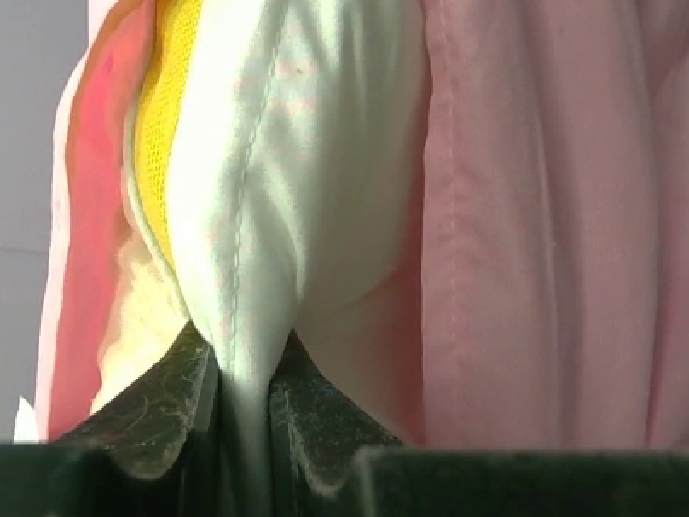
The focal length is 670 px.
distance from the spot at pixel x=94, y=86 to the pillow located at x=302, y=144 is roughly 0.06 m
From the viewpoint of this photo, the pillow located at x=302, y=144 is 0.12 m away.
Seen from the camera, the spot at pixel x=457, y=326 lies at a depth of 0.15 m.
The camera is separated from the spot at pixel x=205, y=178 by 0.12 m.
